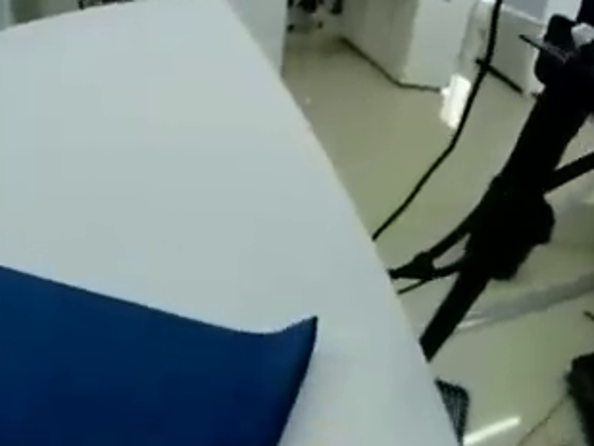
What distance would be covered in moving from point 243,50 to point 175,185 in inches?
11.05

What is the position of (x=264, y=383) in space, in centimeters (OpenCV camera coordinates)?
(-1.2, 6.2, 15.0)

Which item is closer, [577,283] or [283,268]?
[283,268]

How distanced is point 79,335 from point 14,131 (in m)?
0.257

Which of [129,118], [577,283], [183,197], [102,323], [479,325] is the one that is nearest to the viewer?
[102,323]

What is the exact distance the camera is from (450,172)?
1.859m

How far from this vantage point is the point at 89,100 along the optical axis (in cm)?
34.1

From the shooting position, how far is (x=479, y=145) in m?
2.114

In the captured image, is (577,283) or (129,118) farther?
(577,283)

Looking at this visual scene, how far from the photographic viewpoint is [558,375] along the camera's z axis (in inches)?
43.45

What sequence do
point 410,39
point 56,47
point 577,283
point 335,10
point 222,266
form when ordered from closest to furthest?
point 222,266
point 56,47
point 577,283
point 410,39
point 335,10

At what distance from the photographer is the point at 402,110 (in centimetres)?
225.0

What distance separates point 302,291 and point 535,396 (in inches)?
48.64

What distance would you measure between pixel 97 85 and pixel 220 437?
1.221 feet

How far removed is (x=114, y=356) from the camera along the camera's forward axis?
0.147 meters

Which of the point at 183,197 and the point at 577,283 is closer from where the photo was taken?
the point at 183,197

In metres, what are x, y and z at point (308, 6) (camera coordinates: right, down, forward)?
(0.180, -2.024, 3.438)

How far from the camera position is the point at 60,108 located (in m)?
0.331

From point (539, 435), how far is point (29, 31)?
5.270ft

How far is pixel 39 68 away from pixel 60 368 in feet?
1.484

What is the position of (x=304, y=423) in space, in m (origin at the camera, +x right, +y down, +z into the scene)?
(0.005, 0.078, 0.146)

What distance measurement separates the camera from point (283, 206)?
0.245m

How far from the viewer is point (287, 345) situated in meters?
0.165
